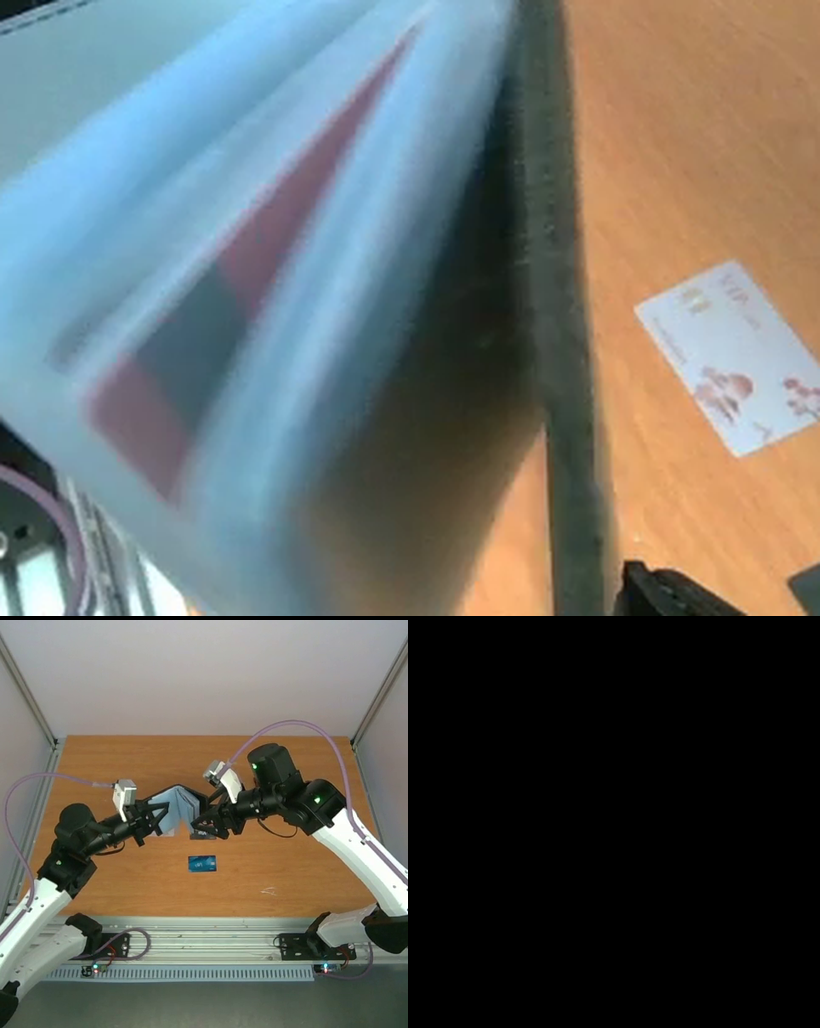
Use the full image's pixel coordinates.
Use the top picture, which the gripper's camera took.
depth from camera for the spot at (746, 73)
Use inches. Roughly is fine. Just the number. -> 21
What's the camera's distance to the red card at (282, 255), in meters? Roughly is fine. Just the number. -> 0.08
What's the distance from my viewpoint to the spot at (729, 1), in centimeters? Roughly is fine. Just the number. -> 57
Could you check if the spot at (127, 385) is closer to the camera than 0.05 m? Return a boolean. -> false
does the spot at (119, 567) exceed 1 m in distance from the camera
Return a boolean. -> false
